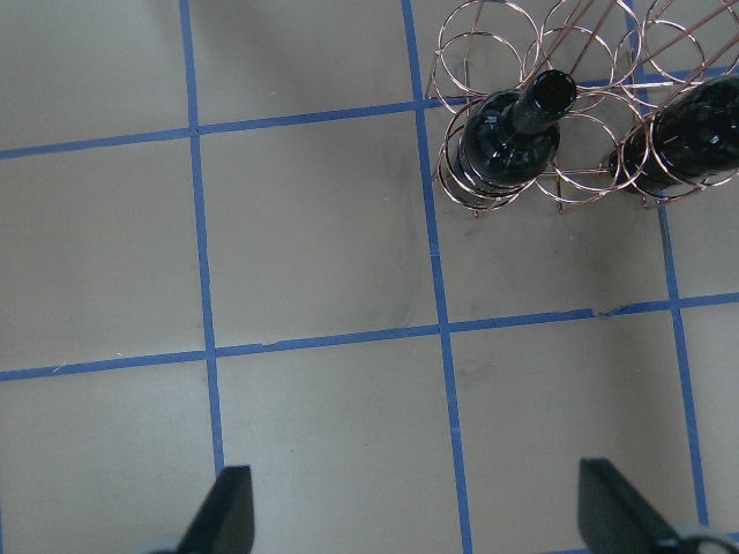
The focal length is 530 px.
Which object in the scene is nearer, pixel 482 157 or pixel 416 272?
pixel 482 157

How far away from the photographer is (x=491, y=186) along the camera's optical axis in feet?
1.394

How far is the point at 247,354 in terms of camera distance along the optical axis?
0.553 meters

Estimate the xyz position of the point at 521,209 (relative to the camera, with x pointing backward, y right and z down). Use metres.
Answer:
(-0.555, 0.151, -0.067)

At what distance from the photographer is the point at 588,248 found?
1.806 ft

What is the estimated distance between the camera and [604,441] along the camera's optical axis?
1.764 ft

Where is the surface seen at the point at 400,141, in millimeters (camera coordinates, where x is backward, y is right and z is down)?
(-563, 25, -139)

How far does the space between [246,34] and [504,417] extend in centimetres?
48.7

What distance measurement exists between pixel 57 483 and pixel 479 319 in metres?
0.469

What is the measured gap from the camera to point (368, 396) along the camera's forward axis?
547 millimetres

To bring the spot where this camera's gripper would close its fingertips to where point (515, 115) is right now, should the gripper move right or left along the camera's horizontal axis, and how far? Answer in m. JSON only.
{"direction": "right", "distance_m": 0.079}

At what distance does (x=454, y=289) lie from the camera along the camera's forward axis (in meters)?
0.551

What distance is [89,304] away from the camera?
22.07 inches

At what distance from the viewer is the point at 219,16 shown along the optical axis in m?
0.576

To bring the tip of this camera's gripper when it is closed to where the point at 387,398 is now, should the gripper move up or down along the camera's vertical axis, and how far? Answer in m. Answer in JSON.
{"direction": "down", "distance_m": 0.068}

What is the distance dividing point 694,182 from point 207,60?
1.612 feet

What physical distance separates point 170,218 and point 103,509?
308mm

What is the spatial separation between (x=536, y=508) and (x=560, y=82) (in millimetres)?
419

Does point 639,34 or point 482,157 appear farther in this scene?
point 639,34

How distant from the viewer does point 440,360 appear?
0.547 metres

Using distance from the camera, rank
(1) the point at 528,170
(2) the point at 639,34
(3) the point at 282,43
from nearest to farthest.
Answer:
(1) the point at 528,170 < (2) the point at 639,34 < (3) the point at 282,43

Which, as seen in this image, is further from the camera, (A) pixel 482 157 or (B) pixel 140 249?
(B) pixel 140 249

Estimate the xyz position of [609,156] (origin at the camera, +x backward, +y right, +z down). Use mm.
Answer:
(-547, 239, -120)

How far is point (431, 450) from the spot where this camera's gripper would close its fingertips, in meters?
0.403

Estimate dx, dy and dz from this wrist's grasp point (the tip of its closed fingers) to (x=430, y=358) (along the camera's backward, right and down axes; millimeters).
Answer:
(-388, 44, 27)

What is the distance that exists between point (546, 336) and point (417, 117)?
0.265m

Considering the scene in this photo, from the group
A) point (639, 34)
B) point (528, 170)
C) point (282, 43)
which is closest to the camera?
point (528, 170)
